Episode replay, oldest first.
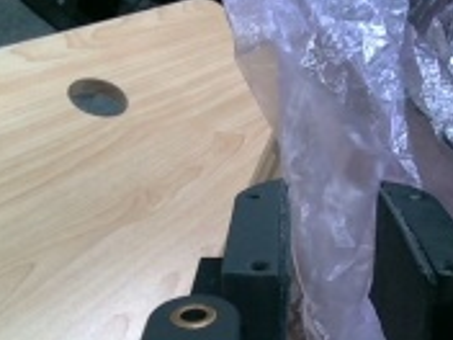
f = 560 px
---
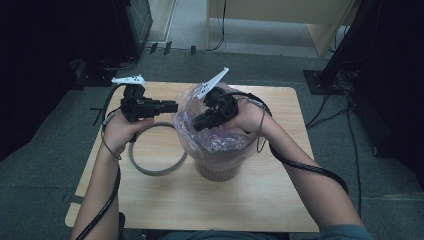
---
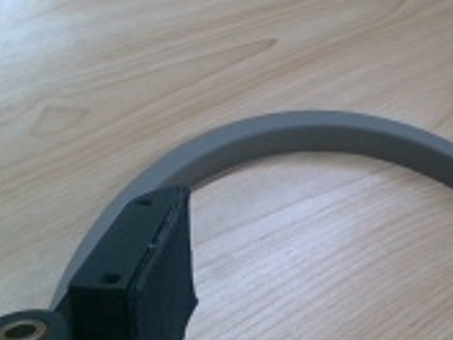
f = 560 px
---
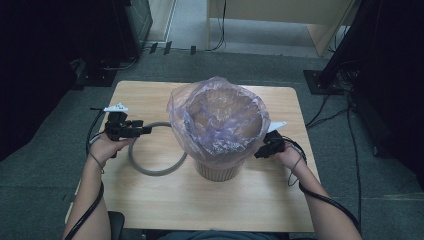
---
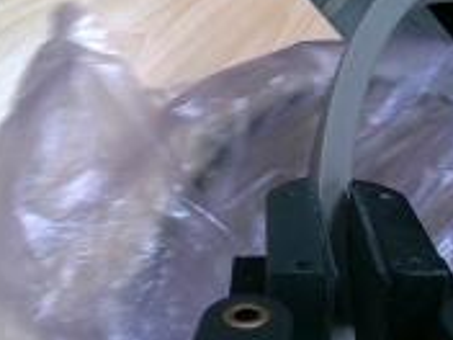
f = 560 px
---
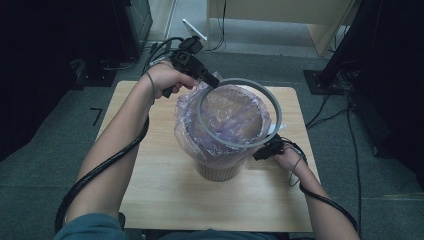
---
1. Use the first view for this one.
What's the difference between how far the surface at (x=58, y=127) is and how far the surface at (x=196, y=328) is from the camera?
38.0 centimetres.
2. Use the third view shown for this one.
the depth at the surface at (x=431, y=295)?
19.3 centimetres.
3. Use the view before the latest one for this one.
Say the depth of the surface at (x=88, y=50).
41.9 centimetres.
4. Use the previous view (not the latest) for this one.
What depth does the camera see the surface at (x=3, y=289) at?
34.3 centimetres.
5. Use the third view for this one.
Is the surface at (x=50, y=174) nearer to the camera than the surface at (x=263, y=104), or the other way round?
The surface at (x=50, y=174).
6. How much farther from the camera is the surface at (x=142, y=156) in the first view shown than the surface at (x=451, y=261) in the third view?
25.3 centimetres.
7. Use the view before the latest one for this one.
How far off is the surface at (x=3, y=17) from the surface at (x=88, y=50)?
5.8 centimetres.
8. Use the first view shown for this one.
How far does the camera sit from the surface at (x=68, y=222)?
38.7 centimetres.
